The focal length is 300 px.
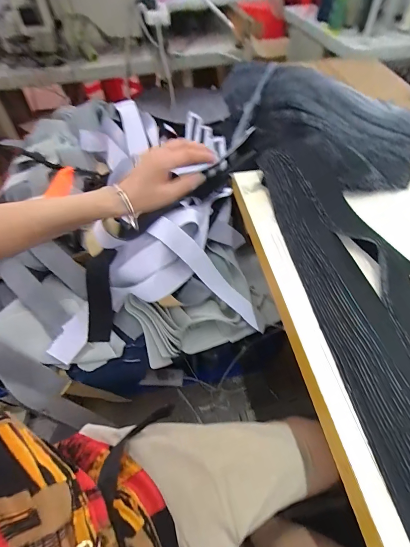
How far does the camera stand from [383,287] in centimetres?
42.1

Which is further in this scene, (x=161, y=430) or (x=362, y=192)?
(x=362, y=192)

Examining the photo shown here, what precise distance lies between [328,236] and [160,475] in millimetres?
427

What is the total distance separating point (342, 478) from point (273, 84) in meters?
0.95

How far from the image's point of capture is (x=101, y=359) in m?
0.62

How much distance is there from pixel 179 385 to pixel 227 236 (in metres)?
0.62

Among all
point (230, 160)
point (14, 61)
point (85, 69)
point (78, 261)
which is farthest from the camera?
point (14, 61)

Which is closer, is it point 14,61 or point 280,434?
point 280,434

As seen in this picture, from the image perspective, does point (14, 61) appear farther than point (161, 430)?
Yes

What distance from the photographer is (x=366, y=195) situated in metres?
0.56

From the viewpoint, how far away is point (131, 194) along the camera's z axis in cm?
39.8

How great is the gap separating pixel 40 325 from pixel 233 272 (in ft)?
1.42

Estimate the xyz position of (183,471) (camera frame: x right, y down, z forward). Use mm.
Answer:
(-29, 274, 421)

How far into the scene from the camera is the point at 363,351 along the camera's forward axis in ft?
1.19

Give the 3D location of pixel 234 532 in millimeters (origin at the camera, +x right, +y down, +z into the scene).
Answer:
(40, 355, 417)

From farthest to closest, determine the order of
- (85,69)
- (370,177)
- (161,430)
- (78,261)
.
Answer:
(85,69) > (78,261) > (370,177) > (161,430)

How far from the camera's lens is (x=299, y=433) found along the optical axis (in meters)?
0.53

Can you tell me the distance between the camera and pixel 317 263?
44.2cm

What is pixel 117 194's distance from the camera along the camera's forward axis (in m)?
0.40

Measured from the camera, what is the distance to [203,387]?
1084 millimetres

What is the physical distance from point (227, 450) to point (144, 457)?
0.12 meters

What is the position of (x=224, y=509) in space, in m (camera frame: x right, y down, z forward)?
(0.026, 0.320, 0.411)

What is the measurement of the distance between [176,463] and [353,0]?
1654 millimetres
